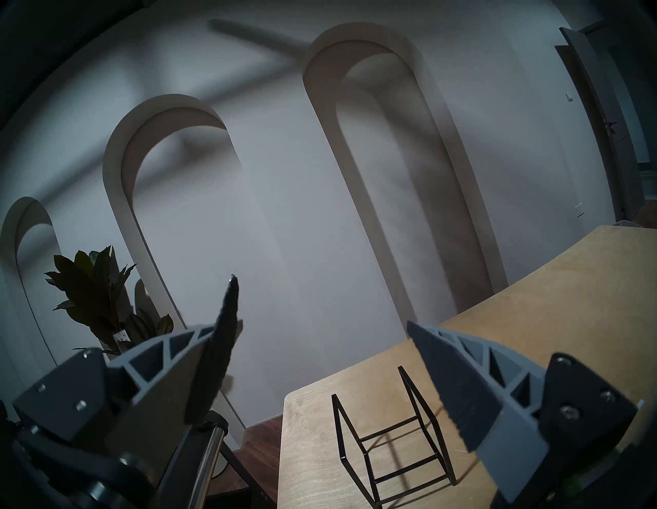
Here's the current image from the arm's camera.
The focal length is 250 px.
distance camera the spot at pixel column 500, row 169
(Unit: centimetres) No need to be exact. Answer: approximately 148 centimetres
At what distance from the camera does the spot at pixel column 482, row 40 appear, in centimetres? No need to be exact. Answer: approximately 141 centimetres
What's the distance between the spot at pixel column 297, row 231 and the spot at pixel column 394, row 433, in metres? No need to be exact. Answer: approximately 1.13 metres
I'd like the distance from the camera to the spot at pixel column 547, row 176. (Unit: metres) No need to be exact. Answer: approximately 1.52 metres
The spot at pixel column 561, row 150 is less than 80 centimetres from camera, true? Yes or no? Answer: no
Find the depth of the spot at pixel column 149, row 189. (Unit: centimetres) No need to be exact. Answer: approximately 147 centimetres
